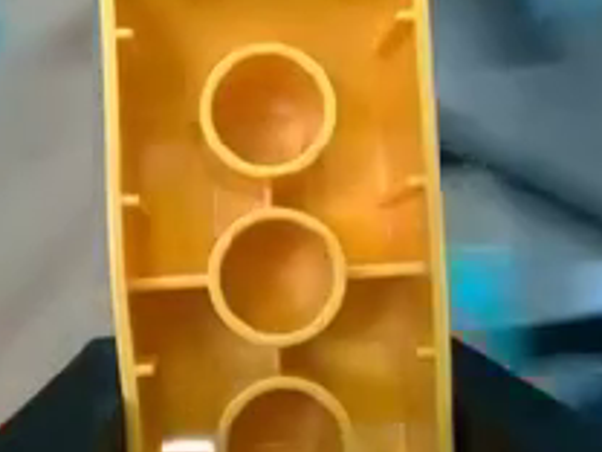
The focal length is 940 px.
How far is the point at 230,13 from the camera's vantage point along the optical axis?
0.094m

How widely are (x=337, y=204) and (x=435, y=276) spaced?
0.040 ft

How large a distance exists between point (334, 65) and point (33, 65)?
33.5cm

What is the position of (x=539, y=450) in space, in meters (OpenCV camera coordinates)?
(0.019, 0.018, 0.078)

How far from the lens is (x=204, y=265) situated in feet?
0.309

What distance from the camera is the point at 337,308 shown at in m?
0.088

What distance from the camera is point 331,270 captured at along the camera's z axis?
3.66 inches

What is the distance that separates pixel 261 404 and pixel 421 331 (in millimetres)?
17

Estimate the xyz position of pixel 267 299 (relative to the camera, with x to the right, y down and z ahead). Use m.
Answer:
(-0.004, 0.007, 0.093)

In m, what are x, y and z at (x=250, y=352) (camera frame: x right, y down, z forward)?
(-0.005, 0.012, 0.093)

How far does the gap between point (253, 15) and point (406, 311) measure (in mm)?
33

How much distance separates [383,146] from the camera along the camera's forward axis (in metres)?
0.097

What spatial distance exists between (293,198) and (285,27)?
1.7cm

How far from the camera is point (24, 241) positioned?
0.376m

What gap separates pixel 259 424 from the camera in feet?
0.299

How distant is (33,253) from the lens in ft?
1.245

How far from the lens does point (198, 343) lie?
9.3 cm
